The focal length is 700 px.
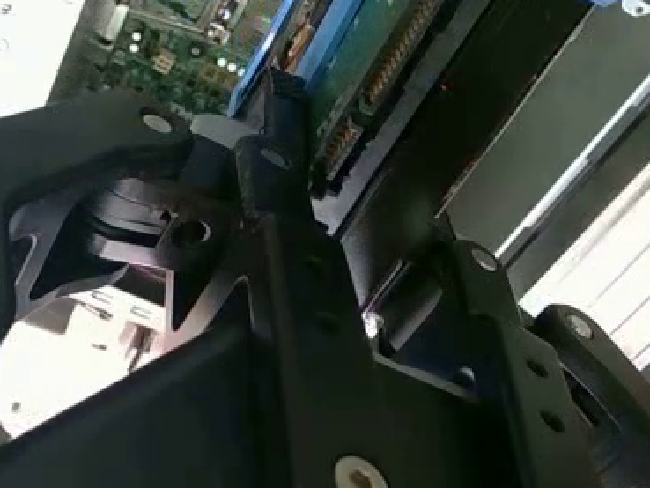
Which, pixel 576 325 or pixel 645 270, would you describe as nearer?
pixel 576 325

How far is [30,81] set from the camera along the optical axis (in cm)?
31.1

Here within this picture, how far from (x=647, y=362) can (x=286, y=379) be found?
666 millimetres

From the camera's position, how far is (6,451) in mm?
61

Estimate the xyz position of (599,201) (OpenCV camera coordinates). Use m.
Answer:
(0.130, -0.020, 0.336)

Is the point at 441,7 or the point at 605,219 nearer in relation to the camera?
the point at 441,7

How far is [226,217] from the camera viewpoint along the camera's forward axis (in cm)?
11.0

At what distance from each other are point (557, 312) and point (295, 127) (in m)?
0.058

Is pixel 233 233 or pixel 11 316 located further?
pixel 233 233

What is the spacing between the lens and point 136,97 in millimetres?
110

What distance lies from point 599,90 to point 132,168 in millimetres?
309

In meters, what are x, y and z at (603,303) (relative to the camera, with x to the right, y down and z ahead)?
(0.238, 0.051, 0.615)

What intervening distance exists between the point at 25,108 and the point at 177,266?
0.821 feet

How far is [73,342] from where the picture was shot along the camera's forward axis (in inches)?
24.74

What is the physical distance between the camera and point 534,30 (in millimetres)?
110

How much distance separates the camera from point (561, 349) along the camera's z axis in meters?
0.118

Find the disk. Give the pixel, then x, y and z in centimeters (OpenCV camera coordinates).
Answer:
(414, 29), at (1.5, -3.5, 11.3)

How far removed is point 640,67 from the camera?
0.319 m
